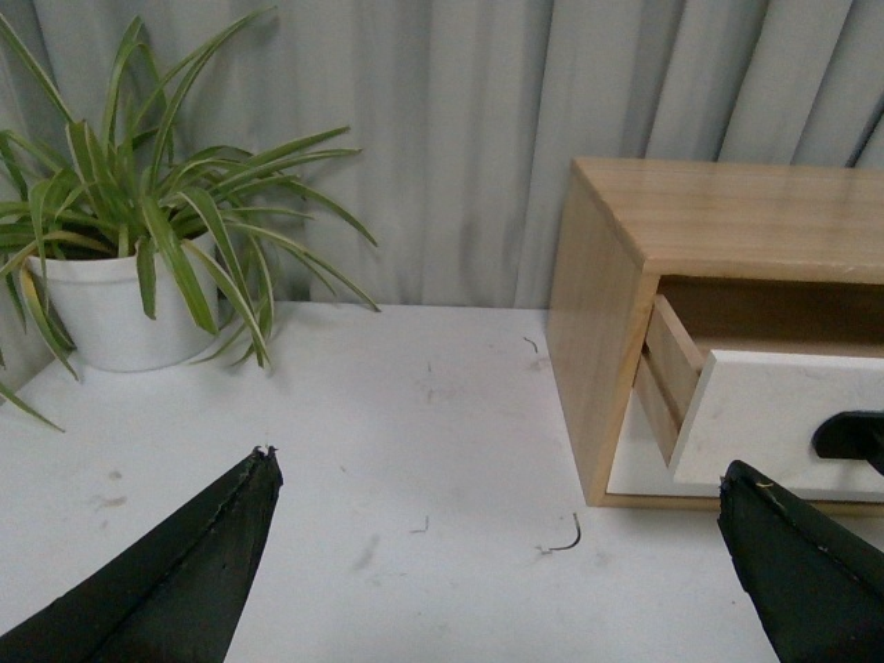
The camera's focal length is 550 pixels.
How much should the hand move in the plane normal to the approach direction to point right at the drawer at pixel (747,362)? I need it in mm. right by 129, down by 63
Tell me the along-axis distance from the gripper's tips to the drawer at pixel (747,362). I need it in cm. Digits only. 13.1
